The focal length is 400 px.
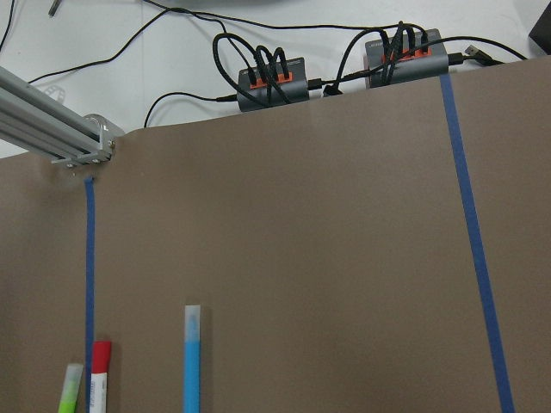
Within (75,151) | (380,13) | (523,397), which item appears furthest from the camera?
(380,13)

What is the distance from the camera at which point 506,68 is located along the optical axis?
0.369m

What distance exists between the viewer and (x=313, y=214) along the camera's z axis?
0.381 metres

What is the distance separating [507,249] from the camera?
34.1 cm

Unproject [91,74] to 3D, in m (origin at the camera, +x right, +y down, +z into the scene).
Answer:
(-0.276, -0.196, 0.594)

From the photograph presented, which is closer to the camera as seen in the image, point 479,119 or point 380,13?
point 479,119

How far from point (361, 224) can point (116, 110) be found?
39.8 centimetres

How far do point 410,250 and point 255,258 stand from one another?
144 millimetres

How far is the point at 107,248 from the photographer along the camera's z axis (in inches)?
16.53

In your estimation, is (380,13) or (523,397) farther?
(380,13)

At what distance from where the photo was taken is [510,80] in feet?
1.199

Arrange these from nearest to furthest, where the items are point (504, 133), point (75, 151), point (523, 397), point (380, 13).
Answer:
point (523, 397) < point (504, 133) < point (75, 151) < point (380, 13)

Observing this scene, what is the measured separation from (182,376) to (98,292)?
0.124 meters

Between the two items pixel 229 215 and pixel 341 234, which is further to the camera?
pixel 229 215

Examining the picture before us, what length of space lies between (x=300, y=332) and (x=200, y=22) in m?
0.450

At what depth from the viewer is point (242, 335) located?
1.230ft

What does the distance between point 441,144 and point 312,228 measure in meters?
0.142

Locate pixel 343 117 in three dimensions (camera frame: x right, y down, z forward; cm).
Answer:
(6.7, -8.7, 39.2)

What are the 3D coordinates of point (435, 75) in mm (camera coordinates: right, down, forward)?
(162, -132, 404)

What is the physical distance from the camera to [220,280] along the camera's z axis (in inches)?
15.29

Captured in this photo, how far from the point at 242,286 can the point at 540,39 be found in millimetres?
417

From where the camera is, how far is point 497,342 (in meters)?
0.331

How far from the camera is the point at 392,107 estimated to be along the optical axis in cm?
38.4
